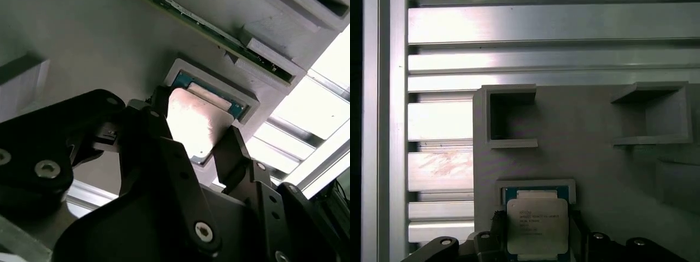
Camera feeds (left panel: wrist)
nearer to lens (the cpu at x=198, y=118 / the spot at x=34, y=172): The spot at x=34, y=172
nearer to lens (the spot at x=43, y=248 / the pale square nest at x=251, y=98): The spot at x=43, y=248
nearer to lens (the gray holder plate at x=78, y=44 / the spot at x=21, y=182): The spot at x=21, y=182
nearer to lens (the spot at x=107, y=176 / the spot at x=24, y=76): The spot at x=24, y=76
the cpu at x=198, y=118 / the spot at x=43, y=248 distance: 10.7 centimeters
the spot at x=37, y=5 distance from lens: 12.8 centimeters
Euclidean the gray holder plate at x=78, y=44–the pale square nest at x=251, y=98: 10.7 centimeters
